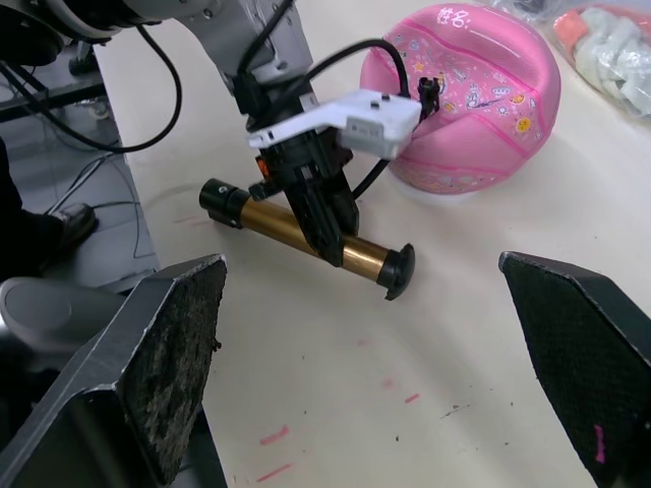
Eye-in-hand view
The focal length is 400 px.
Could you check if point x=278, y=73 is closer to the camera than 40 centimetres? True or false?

true

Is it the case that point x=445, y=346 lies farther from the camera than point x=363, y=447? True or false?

true

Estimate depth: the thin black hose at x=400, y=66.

~32.2 centimetres

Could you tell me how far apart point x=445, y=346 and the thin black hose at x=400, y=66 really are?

~22.5 centimetres

